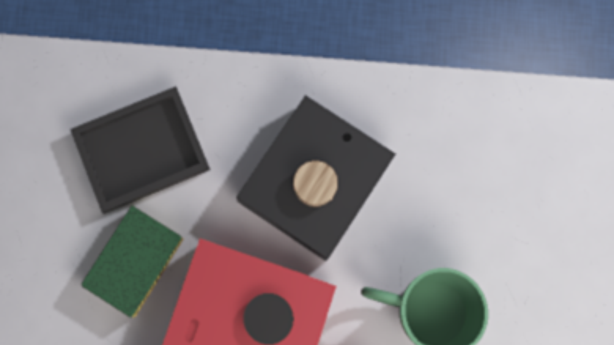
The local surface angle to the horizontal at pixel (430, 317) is 0 deg.
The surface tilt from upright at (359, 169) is 90 deg.
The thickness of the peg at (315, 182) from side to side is 4.2 cm.
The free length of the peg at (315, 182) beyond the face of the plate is 1.7 cm.
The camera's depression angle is 82 deg.
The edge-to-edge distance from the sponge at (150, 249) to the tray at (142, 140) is 0.7 cm.
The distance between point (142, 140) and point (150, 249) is 11.4 cm.
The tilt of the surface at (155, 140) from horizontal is 0 deg.
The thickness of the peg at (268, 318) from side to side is 4.8 cm.
